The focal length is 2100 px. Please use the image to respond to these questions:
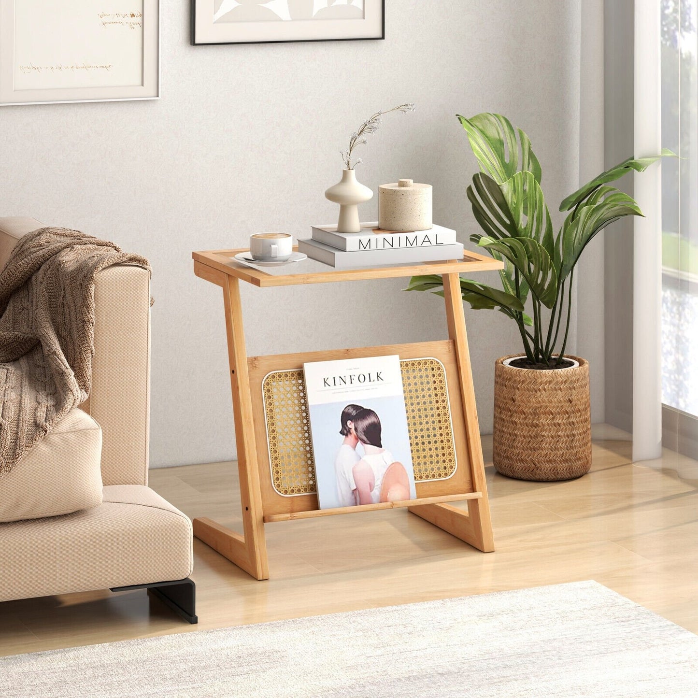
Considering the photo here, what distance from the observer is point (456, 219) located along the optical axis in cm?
656

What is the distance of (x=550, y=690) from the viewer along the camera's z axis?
3750mm

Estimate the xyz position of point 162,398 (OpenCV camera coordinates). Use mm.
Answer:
(-549, 145, 6178)

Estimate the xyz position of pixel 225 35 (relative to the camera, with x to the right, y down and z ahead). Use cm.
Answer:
(-35, -88, 591)

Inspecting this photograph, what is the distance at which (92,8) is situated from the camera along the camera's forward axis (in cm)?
566

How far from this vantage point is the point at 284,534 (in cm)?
531

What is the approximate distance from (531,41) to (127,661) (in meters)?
3.12

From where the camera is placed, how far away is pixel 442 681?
3.81 m

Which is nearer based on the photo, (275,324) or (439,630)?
(439,630)

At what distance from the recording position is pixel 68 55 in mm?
5679

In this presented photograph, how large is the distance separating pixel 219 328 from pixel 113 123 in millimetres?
733

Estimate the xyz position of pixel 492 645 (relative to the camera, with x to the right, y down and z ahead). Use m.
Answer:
(0.28, 0.58, 4.07)

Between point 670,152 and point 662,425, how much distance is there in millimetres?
859

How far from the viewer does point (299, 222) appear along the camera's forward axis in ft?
20.5

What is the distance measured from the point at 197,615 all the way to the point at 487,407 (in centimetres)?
263

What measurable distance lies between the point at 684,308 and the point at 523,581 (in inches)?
60.9

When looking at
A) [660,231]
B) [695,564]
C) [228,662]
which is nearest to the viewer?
[228,662]

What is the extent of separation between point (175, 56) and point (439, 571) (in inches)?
72.2

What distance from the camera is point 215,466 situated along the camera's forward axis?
629 cm

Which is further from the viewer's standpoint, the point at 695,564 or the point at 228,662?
the point at 695,564

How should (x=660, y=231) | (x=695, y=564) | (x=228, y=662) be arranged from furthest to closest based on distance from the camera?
(x=660, y=231) > (x=695, y=564) > (x=228, y=662)

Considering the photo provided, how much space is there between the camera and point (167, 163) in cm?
596

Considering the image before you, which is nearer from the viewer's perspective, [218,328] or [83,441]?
[83,441]
